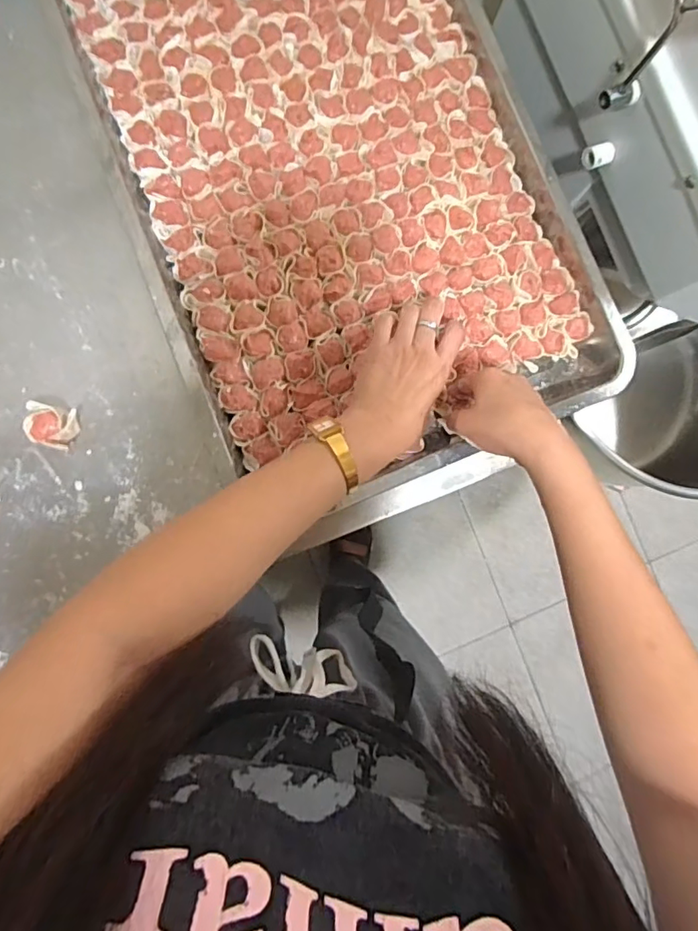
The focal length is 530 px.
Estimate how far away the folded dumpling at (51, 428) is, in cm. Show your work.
Endpoints: (23, 421), (80, 431)
True size ≈ 5.0 cm
Apparent size = √((80 - 23)² + (431 - 421)²) = 58 px
Distance from the camera = focal length × true size / apparent size = 530 × 5.0 / 58 = 45.7 cm
